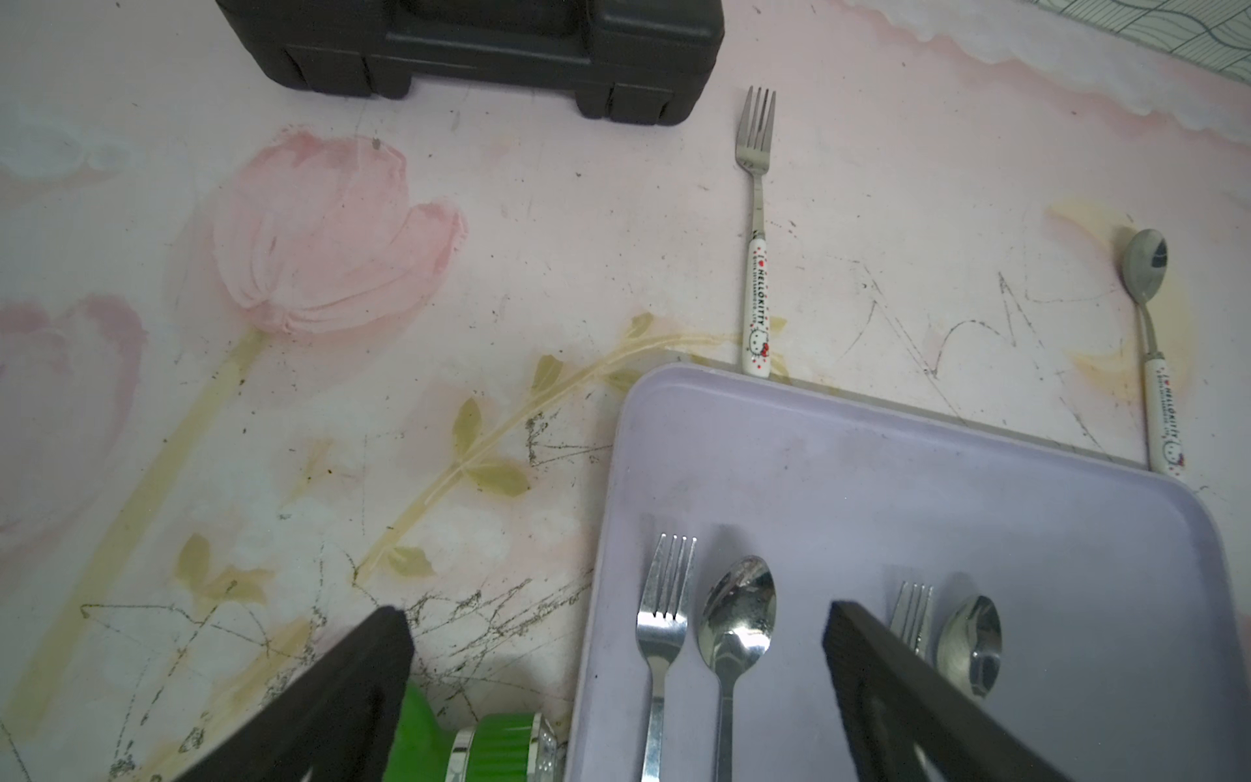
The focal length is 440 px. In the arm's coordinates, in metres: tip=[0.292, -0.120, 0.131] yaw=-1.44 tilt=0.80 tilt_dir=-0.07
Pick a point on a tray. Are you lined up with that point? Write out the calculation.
Tray: at (866, 498)
Where the gripper would land, going straight down: (569, 577)
Offset right in the picture ≈ 0.162 m
Offset up in the picture ≈ 0.034 m
Picture right, in the arm's axes = (cos(yaw), sin(yaw)) = (cos(-1.44), sin(-1.44)) = (0.130, -0.991)
Picture up, in the arm's axes = (-sin(yaw), cos(yaw)) = (0.991, 0.130)
Move = offset right * picture right + offset up * picture up = 0.162 * (0.130, -0.991) + 0.034 * (0.991, 0.130) = (0.055, -0.156) m
Target = tip + move = (0.292, -0.120) + (0.055, -0.156) = (0.347, -0.276) m
Length of the move = sqrt(0.055^2 + (-0.156)^2) = 0.165 m
Lined up (within 0.02 m)? 0.165 >= 0.02, so no
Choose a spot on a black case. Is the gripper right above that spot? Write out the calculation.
Black case: at (627, 53)
Where the gripper would land, going straight down: (569, 577)
Offset right in the picture ≈ 0.017 m
Offset up in the picture ≈ 0.233 m
Picture right, in the arm's axes = (cos(yaw), sin(yaw)) = (cos(-1.44), sin(-1.44)) = (0.130, -0.991)
Picture up, in the arm's axes = (-sin(yaw), cos(yaw)) = (0.991, 0.130)
Move = offset right * picture right + offset up * picture up = 0.017 * (0.130, -0.991) + 0.233 * (0.991, 0.130) = (0.233, 0.013) m
Target = tip + move = (0.292, -0.120) + (0.233, 0.013) = (0.525, -0.107) m
Length of the move = sqrt(0.233^2 + 0.013^2) = 0.233 m
Lined up (within 0.02 m)? 0.233 >= 0.02, so no
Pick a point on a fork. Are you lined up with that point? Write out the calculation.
Fork: at (753, 142)
Where the gripper would land, going straight down: (569, 577)
Offset right in the picture ≈ 0.112 m
Offset up in the picture ≈ 0.246 m
Picture right, in the arm's axes = (cos(yaw), sin(yaw)) = (cos(-1.44), sin(-1.44)) = (0.130, -0.991)
Picture up, in the arm's axes = (-sin(yaw), cos(yaw)) = (0.991, 0.130)
Move = offset right * picture right + offset up * picture up = 0.112 * (0.130, -0.991) + 0.246 * (0.991, 0.130) = (0.258, -0.079) m
Target = tip + move = (0.292, -0.120) + (0.258, -0.079) = (0.550, -0.199) m
Length of the move = sqrt(0.258^2 + (-0.079)^2) = 0.270 m
Lined up (within 0.02 m)? 0.270 >= 0.02, so no
